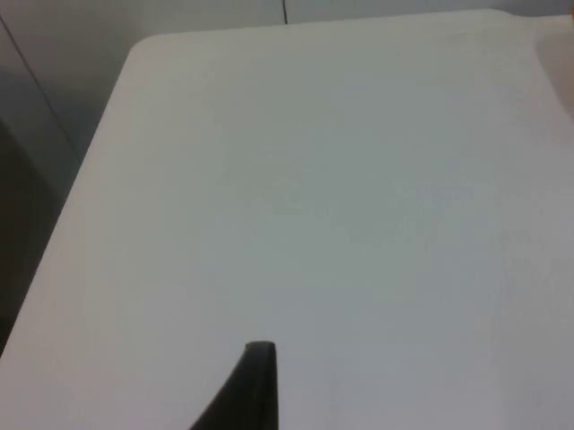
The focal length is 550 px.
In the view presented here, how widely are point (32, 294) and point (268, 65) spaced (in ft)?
1.275

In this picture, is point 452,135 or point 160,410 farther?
point 452,135

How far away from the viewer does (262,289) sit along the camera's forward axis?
1.498 feet

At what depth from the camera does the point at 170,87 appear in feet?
2.229

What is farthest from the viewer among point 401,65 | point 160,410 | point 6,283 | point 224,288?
point 6,283

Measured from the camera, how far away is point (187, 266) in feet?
1.580

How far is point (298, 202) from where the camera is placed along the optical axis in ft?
1.718

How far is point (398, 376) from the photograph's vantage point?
1.291 ft

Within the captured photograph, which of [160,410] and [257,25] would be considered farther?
[257,25]

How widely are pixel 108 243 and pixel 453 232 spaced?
31.1 centimetres

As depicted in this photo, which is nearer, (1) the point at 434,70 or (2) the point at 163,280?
(2) the point at 163,280

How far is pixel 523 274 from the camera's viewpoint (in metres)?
0.445

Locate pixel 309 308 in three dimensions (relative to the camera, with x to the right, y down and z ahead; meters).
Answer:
(0.015, 0.067, 0.439)

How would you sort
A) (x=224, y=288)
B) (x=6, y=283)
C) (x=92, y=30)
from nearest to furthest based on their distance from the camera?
1. (x=224, y=288)
2. (x=92, y=30)
3. (x=6, y=283)

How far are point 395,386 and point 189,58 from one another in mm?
512

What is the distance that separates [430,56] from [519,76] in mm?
106

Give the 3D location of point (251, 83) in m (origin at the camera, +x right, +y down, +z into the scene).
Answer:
(-0.047, -0.171, 0.669)

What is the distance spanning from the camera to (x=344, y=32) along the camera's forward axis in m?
0.727

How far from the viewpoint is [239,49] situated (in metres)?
0.725

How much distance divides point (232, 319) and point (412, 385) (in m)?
0.146

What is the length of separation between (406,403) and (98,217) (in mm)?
334

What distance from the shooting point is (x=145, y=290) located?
467 millimetres

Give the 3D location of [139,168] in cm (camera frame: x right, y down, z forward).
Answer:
(-15.9, -5.9, 58.0)
